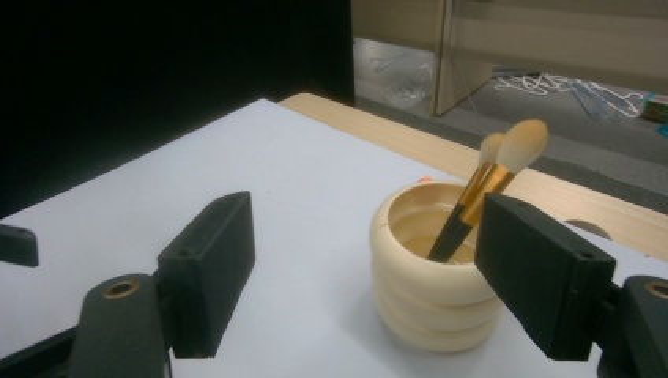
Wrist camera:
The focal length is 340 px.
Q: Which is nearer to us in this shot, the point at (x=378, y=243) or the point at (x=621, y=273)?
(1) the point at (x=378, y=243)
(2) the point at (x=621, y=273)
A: 1
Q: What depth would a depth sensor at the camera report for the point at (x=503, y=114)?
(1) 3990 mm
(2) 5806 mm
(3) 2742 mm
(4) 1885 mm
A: 4
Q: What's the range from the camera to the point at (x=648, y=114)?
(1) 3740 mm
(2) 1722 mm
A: 2
